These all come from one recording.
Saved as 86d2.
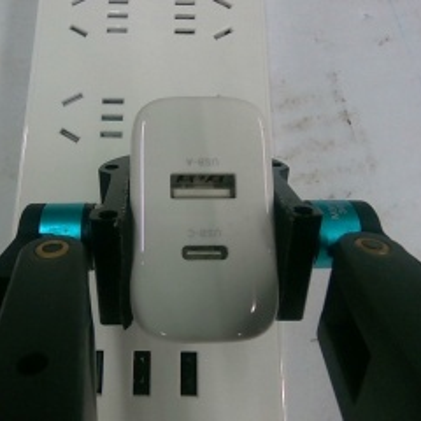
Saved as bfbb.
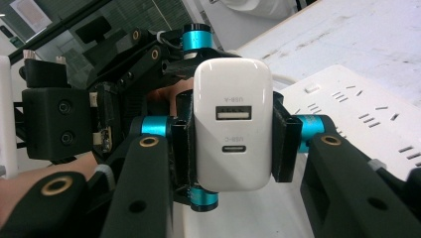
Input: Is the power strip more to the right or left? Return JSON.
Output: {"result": "right"}
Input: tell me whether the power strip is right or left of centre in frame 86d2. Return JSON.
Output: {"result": "left"}
